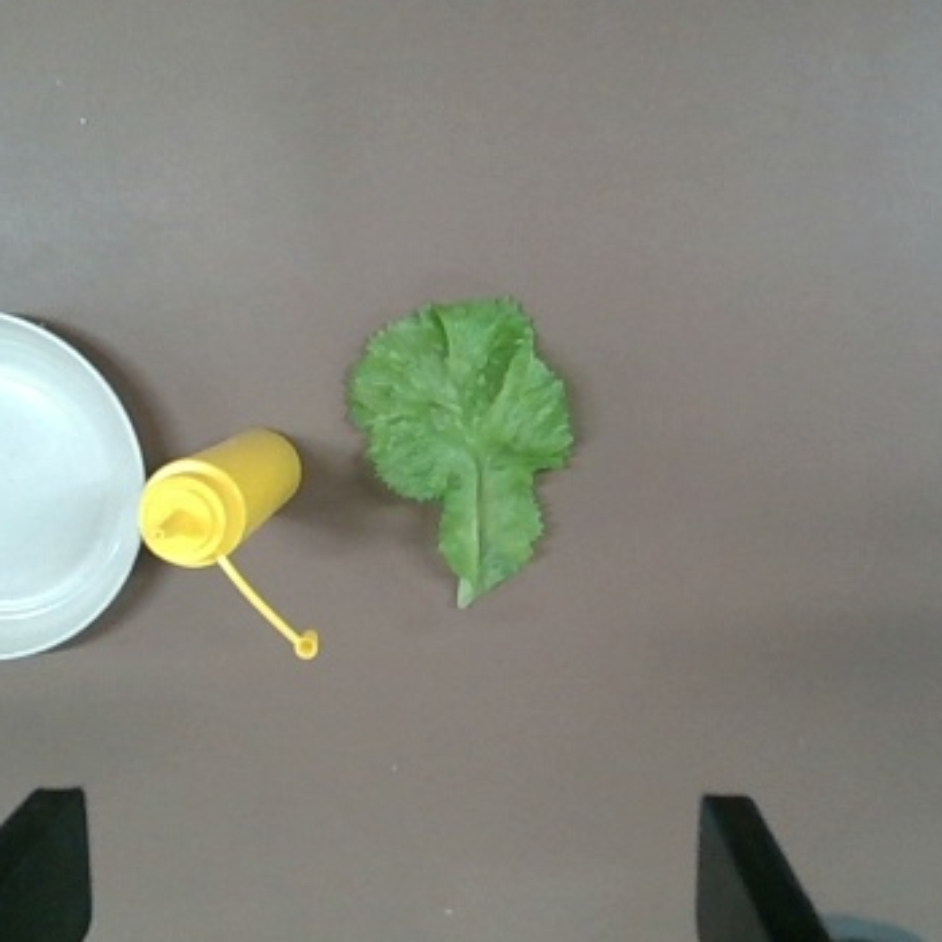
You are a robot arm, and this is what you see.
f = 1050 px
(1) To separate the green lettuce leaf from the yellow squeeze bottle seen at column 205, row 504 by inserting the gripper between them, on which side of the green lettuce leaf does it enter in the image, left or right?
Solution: Left.
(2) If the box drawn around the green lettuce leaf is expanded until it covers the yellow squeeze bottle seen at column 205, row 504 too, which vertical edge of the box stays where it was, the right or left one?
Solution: Right.
